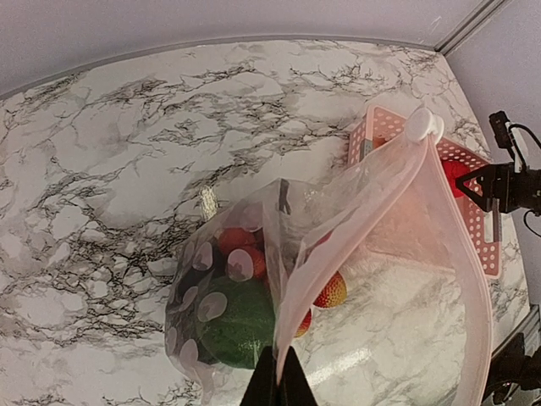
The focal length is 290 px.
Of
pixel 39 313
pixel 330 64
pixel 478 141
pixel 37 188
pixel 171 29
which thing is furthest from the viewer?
pixel 478 141

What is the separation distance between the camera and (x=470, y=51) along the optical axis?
21.14 inches

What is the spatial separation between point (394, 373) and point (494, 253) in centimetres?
25.8

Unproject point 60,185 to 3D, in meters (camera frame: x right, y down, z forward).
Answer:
(-0.287, -0.026, 0.318)

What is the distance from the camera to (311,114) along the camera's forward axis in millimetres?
431

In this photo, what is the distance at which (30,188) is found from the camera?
12.02 inches

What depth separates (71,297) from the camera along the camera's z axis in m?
0.289

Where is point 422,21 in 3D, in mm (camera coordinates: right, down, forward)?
(342, -415, 499)

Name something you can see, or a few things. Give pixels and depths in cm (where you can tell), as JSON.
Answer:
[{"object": "zipper", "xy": [356, 231]}, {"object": "zip-top bag", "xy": [381, 246], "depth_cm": 39.1}]

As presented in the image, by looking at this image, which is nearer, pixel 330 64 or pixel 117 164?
pixel 117 164

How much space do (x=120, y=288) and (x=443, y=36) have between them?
0.862 meters

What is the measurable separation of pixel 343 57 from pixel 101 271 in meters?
0.533

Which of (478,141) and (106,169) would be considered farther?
(478,141)

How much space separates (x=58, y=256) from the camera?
29.7 cm

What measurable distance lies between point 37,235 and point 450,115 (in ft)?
2.570

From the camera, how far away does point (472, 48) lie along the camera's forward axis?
52.8 centimetres

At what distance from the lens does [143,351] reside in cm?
29.6

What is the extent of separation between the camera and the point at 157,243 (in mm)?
333
